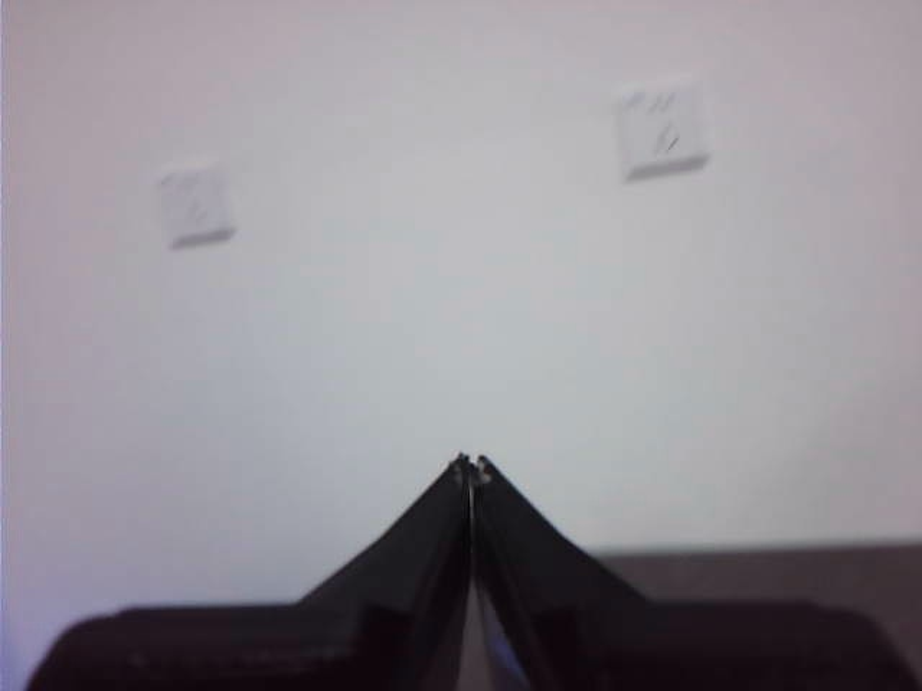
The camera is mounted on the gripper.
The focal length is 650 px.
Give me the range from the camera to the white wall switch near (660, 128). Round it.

29 inches

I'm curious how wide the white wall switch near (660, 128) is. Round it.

3 inches

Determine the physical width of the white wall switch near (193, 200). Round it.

3 inches

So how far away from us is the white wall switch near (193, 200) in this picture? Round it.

32 inches

